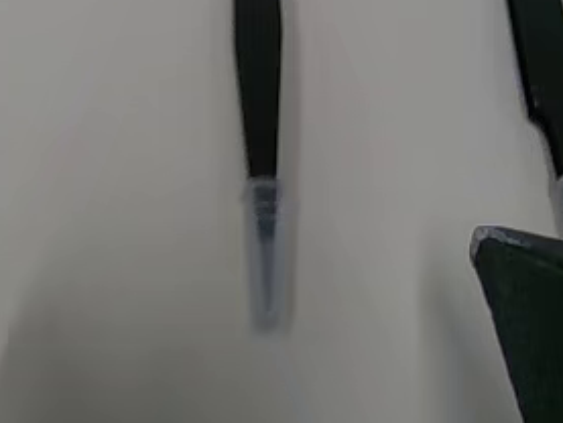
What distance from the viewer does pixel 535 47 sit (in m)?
0.154

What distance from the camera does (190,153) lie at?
0.440ft

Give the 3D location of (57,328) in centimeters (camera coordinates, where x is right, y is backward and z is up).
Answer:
(-3.2, -11.3, -1.7)

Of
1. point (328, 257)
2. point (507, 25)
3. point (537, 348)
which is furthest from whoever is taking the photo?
point (507, 25)

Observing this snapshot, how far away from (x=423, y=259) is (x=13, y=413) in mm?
64

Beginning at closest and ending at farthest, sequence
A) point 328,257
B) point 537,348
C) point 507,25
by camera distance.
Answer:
point 537,348 < point 328,257 < point 507,25

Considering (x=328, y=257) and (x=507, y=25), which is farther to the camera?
(x=507, y=25)

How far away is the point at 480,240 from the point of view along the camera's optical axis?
10.6 centimetres

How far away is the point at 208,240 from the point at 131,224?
1.2cm

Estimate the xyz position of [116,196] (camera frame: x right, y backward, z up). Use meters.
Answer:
(-0.027, -0.128, 0.002)

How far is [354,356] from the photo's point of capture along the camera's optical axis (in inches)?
4.58

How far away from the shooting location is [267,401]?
4.37 inches

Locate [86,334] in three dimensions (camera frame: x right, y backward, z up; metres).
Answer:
(-0.028, -0.113, -0.018)

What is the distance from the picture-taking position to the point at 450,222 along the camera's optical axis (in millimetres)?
131

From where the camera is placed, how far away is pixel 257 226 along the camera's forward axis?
12.7 centimetres

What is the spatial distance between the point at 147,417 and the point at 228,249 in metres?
0.029

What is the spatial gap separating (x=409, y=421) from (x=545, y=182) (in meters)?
0.049

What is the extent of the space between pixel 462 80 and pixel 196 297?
0.213ft

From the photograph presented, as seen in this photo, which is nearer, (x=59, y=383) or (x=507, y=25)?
(x=59, y=383)

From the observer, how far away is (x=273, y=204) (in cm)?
13.0

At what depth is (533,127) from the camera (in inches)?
5.71

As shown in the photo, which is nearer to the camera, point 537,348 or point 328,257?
point 537,348

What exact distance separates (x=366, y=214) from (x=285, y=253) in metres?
0.015
